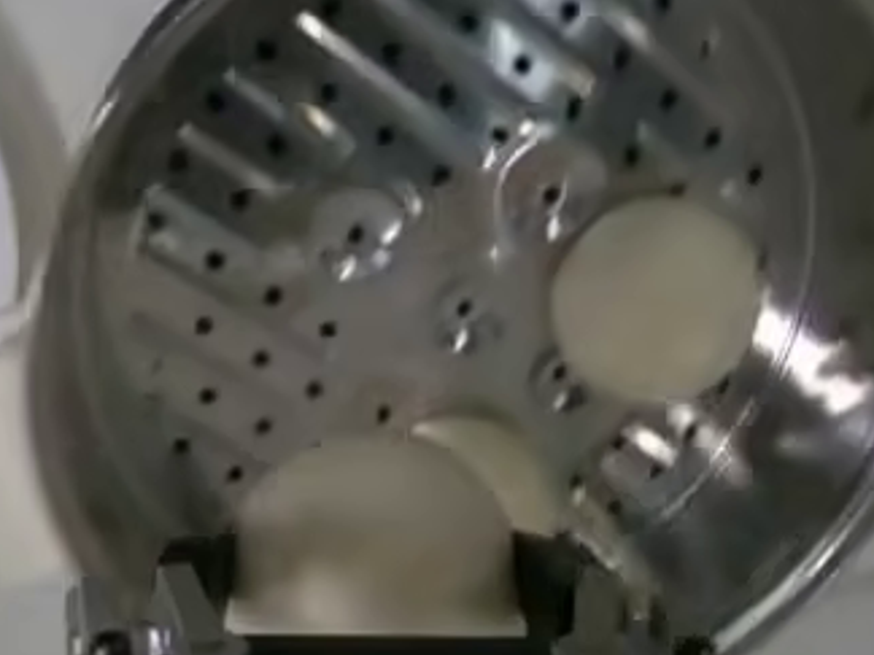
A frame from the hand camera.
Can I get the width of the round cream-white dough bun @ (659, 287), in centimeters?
7.4
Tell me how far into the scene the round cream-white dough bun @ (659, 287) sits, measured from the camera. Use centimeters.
32.2
